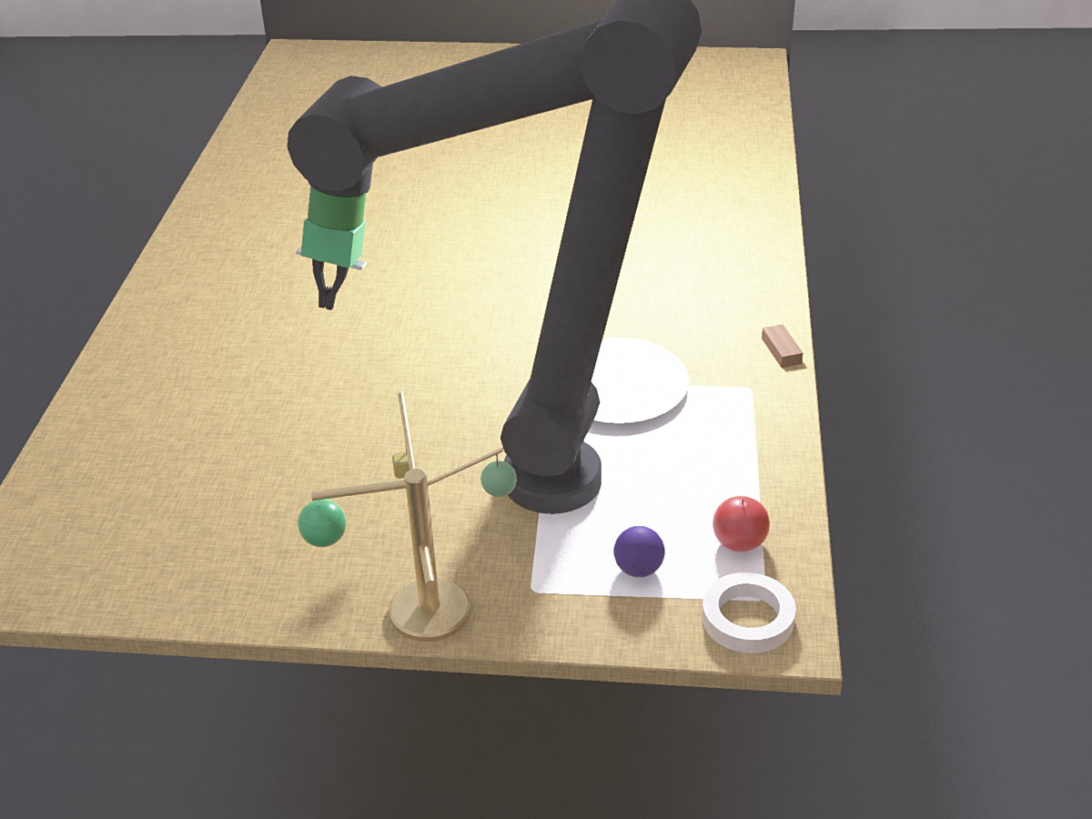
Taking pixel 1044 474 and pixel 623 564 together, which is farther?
pixel 1044 474

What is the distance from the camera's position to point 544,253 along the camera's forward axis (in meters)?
2.44

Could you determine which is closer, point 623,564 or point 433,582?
point 433,582

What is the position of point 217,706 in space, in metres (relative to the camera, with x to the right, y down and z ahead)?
(-0.636, 0.576, 2.713)

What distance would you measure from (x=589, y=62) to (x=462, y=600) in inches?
27.09

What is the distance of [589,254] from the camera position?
5.439 ft

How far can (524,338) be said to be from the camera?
223.5cm

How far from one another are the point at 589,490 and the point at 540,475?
70 mm

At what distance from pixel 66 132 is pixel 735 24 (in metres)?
2.56

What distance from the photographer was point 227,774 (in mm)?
2586

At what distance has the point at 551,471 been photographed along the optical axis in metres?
1.87

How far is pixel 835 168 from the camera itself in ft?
14.19

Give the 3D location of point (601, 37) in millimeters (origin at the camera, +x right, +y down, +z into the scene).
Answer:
(59, -390, 1467)

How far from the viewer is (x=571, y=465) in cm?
185.1

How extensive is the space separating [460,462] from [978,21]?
3.84m

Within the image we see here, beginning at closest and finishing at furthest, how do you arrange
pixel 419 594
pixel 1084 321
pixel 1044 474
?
pixel 419 594 → pixel 1044 474 → pixel 1084 321

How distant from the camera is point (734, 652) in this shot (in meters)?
1.71

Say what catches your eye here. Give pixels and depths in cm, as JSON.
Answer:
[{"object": "block", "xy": [782, 346], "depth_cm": 216.7}, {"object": "ball", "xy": [498, 479], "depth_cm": 163.5}]
